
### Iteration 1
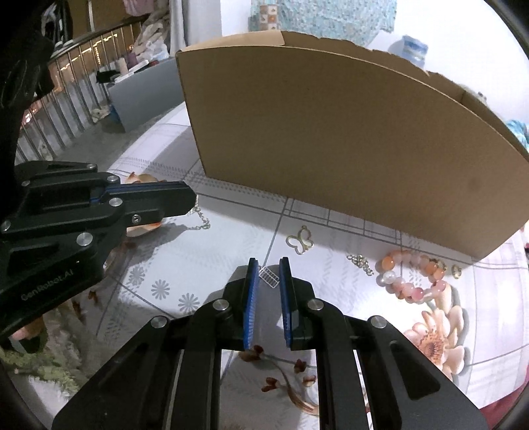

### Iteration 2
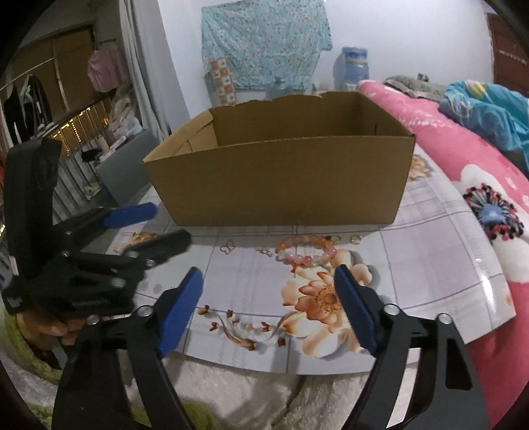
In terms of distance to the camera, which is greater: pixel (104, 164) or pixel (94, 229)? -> Pixel (104, 164)
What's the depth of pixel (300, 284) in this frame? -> 186 millimeters
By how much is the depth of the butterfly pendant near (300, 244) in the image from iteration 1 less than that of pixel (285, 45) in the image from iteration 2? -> 1293 millimeters
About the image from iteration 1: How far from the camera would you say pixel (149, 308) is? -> 112 millimeters
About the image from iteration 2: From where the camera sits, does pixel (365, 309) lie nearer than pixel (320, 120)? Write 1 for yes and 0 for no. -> 1
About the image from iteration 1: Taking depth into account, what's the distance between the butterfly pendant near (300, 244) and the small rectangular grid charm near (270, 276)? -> 31 millimeters
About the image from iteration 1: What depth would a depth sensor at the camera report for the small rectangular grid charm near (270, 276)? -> 127 millimeters
